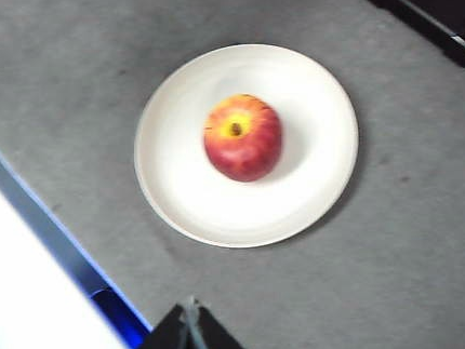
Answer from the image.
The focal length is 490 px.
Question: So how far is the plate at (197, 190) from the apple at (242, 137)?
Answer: About 7.8cm

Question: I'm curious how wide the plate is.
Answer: About 20.5cm

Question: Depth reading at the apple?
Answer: About 40.5cm

